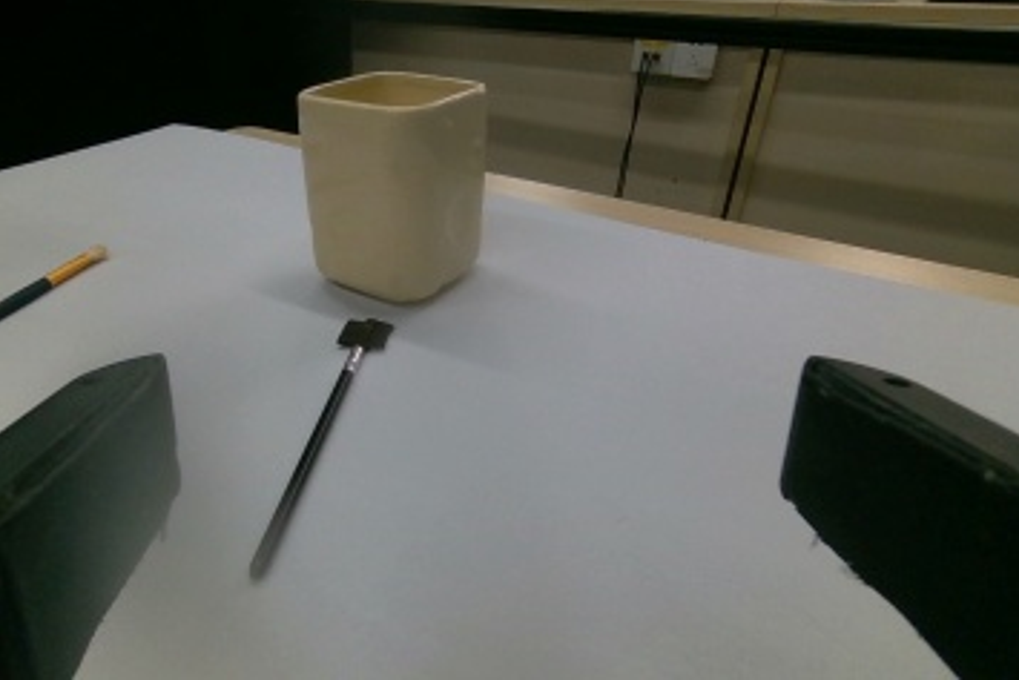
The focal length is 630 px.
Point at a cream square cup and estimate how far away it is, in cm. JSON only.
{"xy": [394, 185], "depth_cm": 30.9}
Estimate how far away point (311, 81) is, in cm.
132.8
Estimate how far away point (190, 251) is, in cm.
42.3
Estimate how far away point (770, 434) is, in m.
0.259
